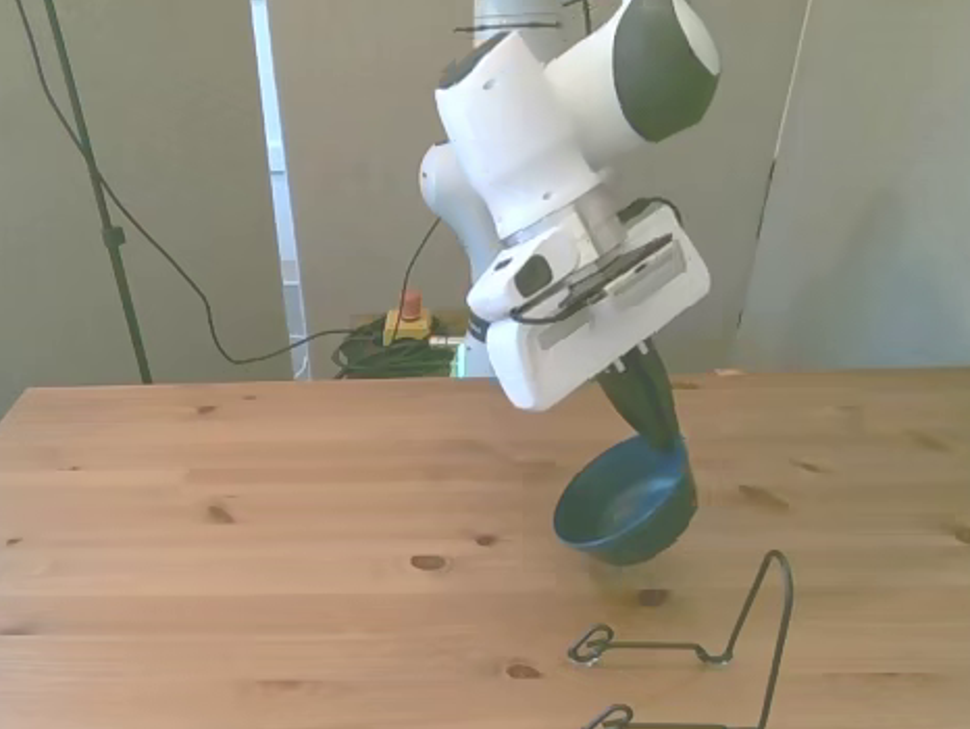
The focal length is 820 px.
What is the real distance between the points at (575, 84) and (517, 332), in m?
0.198
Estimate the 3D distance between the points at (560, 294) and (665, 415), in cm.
14.2
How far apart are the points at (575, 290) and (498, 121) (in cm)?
13.5
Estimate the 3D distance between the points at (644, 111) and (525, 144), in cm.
9.8
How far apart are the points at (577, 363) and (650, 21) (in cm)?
24.6
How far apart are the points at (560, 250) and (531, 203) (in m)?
0.041
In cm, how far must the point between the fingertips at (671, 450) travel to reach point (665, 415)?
3.5
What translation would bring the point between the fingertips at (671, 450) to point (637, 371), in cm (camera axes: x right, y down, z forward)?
-3.6, -6.3, -2.6
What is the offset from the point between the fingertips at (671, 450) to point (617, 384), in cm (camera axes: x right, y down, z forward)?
-5.3, -5.3, -3.1
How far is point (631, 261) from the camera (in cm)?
64.3
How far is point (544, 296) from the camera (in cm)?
60.5
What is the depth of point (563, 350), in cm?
62.1
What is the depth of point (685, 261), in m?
0.662
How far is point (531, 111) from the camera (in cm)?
58.0
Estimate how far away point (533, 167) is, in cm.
58.7
